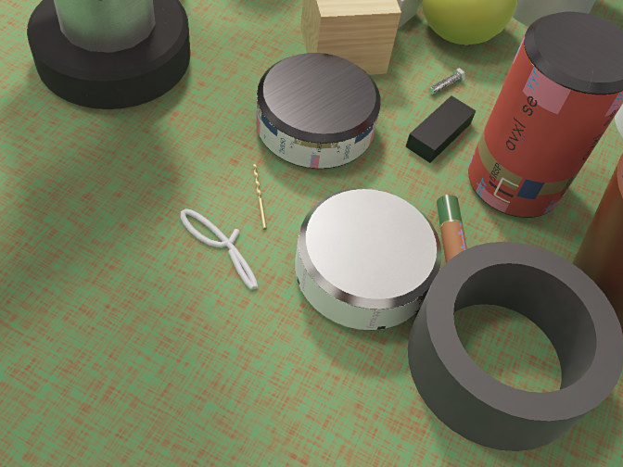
What distance separates the surface at (610, 162) from the camera? [meters] No need to be exact.
approx. 0.52 m
Find the depth of the can near (553, 111). [meters] No need to be exact.
approx. 0.40 m
Camera distance of the surface at (286, 139)? [meters] No need to be exact.
approx. 0.47 m
how far past the surface at (497, 190) is the surface at (505, 56), depth-wise
[meters] No need to be exact.
approx. 0.11 m
